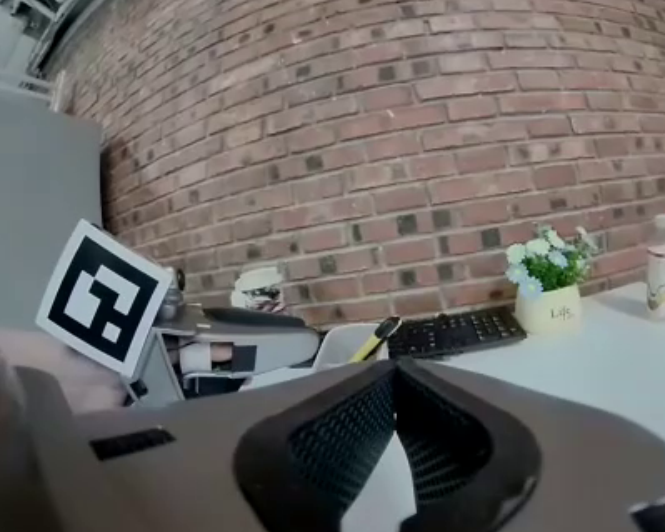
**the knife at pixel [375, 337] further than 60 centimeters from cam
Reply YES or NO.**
NO

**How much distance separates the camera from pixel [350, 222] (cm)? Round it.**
54 centimeters

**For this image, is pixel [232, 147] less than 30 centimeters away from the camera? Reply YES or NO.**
NO

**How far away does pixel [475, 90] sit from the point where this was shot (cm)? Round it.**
40 centimeters

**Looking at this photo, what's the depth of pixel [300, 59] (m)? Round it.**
0.51 meters

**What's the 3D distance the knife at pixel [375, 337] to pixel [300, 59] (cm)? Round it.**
63 centimeters

